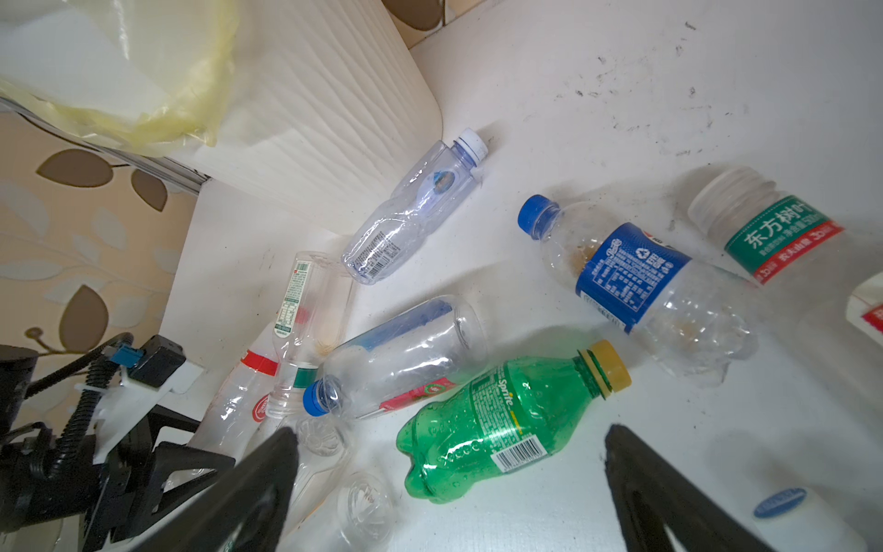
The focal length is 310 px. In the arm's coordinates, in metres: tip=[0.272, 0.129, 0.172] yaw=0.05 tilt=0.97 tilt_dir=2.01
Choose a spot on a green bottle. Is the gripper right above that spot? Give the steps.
Green bottle: at (506, 416)
Going straight down, the gripper lands at: (540, 430)
Gap right in the picture ≈ -0.019 m
Gap up in the picture ≈ 0.008 m
Picture right, in the arm's axes = (cos(yaw), sin(yaw)) = (cos(0.05), sin(0.05)) = (0.999, 0.050)
Picture up, in the arm's axes = (-sin(yaw), cos(yaw)) = (-0.050, 0.999)
Move = gap right · picture right + gap up · picture up = -0.019 · (0.999, 0.050) + 0.008 · (-0.050, 0.999) = (-0.019, 0.007) m
Goal = tip + move = (0.272, 0.129) + (-0.019, 0.007) = (0.253, 0.136) m
Distance to move = √((-0.019)² + 0.007²) = 0.02025 m
Lined up (within 0.02 m)? 0.02025 ≥ 0.02, so no
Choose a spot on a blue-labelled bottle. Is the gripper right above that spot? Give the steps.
Blue-labelled bottle: at (630, 272)
Going straight down, the gripper lands at: (540, 430)
Gap right in the picture ≈ 0.063 m
Gap up in the picture ≈ 0.082 m
Picture right, in the arm's axes = (cos(yaw), sin(yaw)) = (cos(0.05), sin(0.05)) = (0.999, 0.050)
Picture up, in the arm's axes = (-sin(yaw), cos(yaw)) = (-0.050, 0.999)
Move = gap right · picture right + gap up · picture up = 0.063 · (0.999, 0.050) + 0.082 · (-0.050, 0.999) = (0.059, 0.085) m
Goal = tip + move = (0.272, 0.129) + (0.059, 0.085) = (0.331, 0.214) m
Distance to move = √(0.059² + 0.085²) = 0.103 m
Lined up (within 0.02 m)? 0.103 ≥ 0.02, so no
